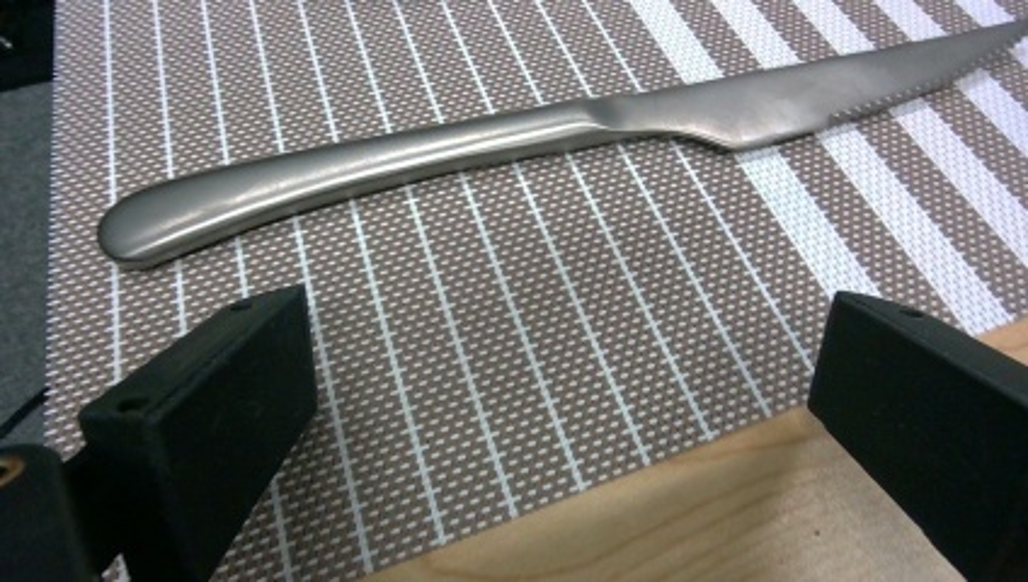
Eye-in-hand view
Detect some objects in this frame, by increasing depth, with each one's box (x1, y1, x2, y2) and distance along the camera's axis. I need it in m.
gray striped placemat: [48, 0, 1028, 580], 0.104 m
silver metal knife: [99, 19, 1028, 269], 0.108 m

